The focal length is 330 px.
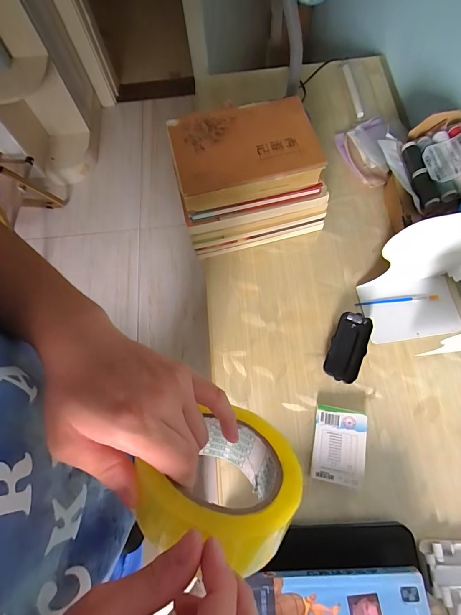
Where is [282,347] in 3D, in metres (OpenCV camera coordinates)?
(0.086, 0.066, 0.543)

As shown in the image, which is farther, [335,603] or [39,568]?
[335,603]

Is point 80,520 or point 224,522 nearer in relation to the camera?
point 224,522

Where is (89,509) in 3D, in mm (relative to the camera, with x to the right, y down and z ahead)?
(-109, 157, 258)

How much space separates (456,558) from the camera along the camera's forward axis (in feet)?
1.388

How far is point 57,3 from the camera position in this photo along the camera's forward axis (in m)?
1.433

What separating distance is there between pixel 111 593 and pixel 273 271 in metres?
0.494

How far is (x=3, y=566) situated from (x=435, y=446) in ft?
1.718

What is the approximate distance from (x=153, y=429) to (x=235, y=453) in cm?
10.4

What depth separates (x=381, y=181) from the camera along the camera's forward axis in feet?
2.055

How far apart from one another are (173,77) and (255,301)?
1.836m

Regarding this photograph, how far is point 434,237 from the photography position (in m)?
0.443

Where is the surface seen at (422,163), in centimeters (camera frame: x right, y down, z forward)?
(27.9, -20.8, 48.1)

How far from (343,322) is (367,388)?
4.24 inches

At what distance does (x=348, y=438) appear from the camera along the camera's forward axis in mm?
476

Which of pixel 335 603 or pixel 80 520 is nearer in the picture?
pixel 80 520

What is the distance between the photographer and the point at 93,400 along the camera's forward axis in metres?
0.194

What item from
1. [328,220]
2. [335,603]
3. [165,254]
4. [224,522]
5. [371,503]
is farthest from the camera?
[165,254]

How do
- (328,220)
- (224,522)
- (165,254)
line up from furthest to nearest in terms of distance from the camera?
(165,254) → (328,220) → (224,522)

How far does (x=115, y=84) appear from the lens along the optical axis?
6.122 ft

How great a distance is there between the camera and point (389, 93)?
0.728 m

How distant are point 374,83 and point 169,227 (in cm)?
90.3

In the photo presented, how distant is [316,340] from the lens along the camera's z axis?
541 mm
